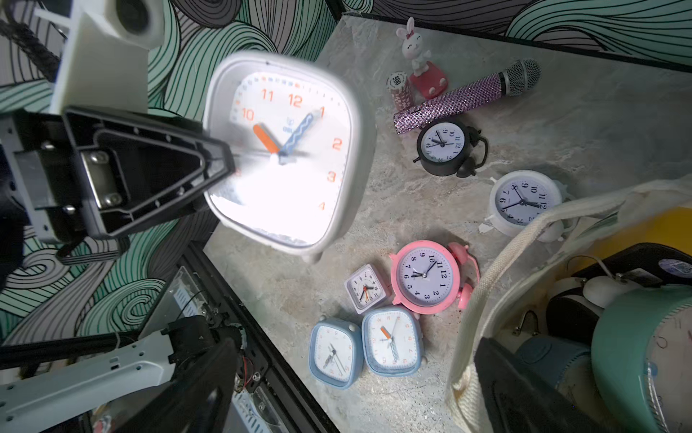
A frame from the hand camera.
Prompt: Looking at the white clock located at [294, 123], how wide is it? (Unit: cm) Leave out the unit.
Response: 9.3

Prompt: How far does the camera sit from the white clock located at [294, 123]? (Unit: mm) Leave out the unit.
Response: 128

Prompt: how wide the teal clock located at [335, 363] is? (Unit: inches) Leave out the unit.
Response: 3.9

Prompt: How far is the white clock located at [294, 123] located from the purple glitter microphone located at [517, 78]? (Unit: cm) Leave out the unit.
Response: 42.9

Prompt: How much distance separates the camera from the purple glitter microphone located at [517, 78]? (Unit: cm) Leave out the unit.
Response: 39.2

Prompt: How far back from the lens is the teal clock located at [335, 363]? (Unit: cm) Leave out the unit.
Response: 41.4

